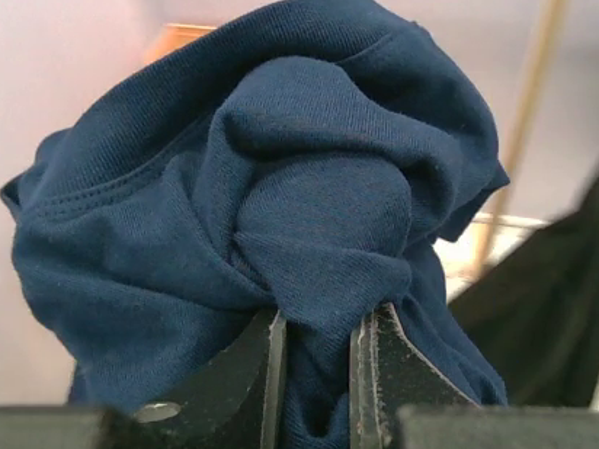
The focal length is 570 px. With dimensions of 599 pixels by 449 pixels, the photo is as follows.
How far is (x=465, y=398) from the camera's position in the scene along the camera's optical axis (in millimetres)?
76

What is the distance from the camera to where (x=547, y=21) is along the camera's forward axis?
39.8cm

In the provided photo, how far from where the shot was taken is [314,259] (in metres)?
0.104

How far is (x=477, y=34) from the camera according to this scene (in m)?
0.651

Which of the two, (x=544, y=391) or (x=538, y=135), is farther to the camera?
(x=538, y=135)

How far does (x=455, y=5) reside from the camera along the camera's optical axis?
632 millimetres

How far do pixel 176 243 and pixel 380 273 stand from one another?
1.51 inches

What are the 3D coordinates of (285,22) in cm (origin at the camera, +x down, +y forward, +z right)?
(-3.9, 11.3, -0.3)

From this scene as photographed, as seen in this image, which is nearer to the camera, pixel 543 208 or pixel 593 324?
pixel 593 324

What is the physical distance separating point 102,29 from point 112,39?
0.084 feet

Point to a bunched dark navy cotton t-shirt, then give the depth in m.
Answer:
(281, 166), 0.111 m

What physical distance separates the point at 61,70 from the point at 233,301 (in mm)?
569

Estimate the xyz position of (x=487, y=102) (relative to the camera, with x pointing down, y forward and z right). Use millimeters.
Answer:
(-157, 714, 242)

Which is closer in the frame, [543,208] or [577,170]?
[577,170]

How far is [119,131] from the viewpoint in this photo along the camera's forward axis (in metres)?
0.117

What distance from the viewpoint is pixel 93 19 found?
2.128 ft

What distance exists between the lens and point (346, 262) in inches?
4.07
